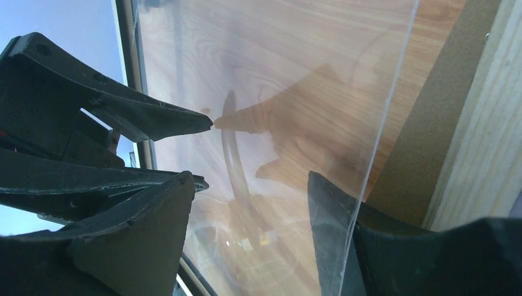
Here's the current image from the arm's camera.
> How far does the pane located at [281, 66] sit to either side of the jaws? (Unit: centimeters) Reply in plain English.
The left-right offset of the pane located at [281, 66] with respect to the end effector is 2.0 cm right.
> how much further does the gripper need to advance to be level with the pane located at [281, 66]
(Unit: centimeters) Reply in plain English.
The approach-axis offset between the TCP and the pane located at [281, 66] is 6.5 cm.
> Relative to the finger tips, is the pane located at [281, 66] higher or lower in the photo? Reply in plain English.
The pane located at [281, 66] is higher in the photo.
